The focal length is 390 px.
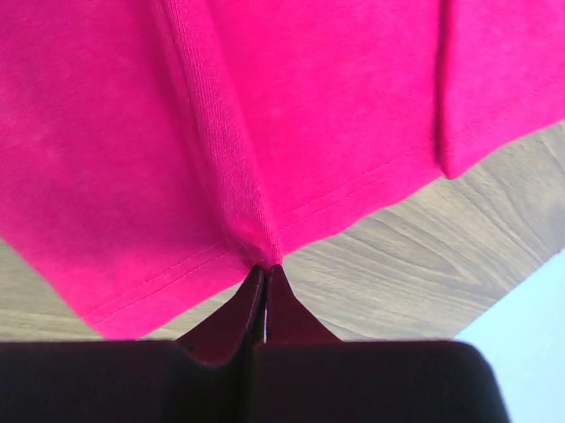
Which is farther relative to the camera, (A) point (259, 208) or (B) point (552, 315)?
(B) point (552, 315)

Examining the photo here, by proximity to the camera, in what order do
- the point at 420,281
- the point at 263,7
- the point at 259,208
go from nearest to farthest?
the point at 263,7, the point at 259,208, the point at 420,281

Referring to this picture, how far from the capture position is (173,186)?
136 mm

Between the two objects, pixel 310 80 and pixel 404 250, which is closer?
pixel 310 80

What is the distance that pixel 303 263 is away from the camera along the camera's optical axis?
19.2 cm

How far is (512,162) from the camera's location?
20.3cm

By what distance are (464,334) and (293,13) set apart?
0.325 m

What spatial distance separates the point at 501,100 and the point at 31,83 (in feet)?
0.560

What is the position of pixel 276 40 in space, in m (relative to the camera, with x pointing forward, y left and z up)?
(0.118, 0.002, 0.052)

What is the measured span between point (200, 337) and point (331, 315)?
0.536 ft

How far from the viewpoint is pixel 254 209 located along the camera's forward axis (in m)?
0.147

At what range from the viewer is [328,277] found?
0.207m

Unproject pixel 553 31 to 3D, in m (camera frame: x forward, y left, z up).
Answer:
(0.153, -0.107, 0.071)

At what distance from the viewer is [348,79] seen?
0.136 meters

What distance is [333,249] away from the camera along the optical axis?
7.64 inches

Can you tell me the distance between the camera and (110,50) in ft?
0.344

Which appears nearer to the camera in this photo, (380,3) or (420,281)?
(380,3)

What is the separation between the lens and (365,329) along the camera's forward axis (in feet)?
0.852

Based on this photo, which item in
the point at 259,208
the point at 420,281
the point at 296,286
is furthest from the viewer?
the point at 420,281

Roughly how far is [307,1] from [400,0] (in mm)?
32

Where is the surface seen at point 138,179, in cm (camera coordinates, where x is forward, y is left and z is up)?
(12.9, 4.8, 1.1)

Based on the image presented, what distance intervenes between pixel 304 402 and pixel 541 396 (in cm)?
35.8
